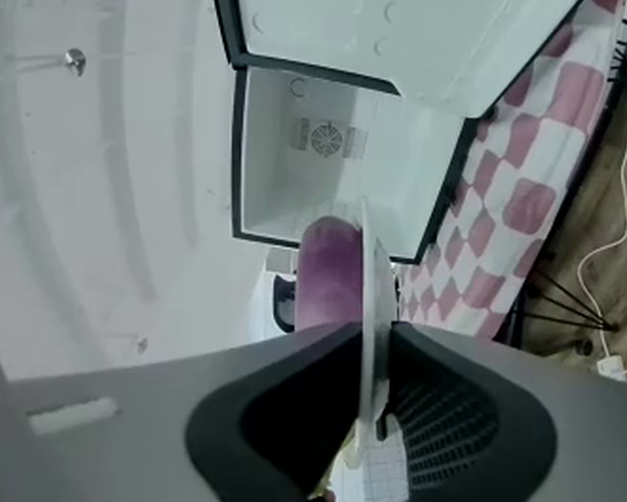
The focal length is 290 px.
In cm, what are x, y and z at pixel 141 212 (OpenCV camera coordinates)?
(-234.1, -44.2, 377.1)

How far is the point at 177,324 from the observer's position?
4302mm

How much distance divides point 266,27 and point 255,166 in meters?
0.33

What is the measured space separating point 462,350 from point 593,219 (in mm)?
1244

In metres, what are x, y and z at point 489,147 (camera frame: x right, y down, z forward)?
(0.321, -0.185, 0.437)

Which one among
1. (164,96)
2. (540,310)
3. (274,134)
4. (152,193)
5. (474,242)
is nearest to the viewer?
(474,242)

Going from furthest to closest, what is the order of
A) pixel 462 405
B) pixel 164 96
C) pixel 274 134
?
pixel 164 96 → pixel 274 134 → pixel 462 405

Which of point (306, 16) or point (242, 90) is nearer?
point (306, 16)

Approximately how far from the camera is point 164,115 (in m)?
3.52

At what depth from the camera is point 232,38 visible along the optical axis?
0.36 m

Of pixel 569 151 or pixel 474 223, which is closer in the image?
pixel 569 151

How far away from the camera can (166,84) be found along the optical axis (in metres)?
3.32

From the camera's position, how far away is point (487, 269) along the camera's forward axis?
1.442ft

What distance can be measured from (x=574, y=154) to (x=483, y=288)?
27.6 centimetres

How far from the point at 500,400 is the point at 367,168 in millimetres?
771

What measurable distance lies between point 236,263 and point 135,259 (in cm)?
140.5

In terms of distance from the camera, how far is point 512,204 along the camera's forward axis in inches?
14.56

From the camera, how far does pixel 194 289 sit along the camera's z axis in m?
4.47

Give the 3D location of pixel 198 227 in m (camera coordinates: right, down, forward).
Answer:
(-1.767, -0.322, 4.443)

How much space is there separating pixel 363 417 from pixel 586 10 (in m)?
0.49

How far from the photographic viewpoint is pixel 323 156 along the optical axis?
0.77 m

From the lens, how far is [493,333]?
0.52m

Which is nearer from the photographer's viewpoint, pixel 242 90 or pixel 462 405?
pixel 462 405
